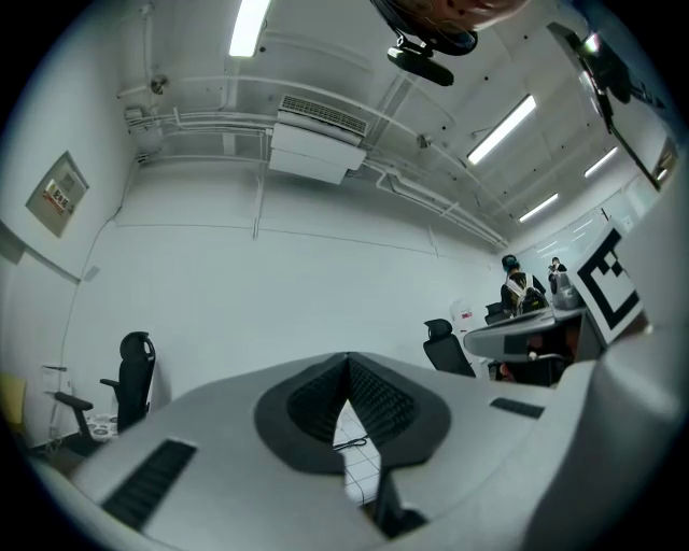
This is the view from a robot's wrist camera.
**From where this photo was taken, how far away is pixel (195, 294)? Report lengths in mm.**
924mm

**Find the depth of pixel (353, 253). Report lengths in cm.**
165.0cm

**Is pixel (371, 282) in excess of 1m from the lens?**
Yes

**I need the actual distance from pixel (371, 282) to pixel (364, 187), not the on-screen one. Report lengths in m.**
1.487m

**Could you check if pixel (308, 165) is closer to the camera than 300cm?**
Yes

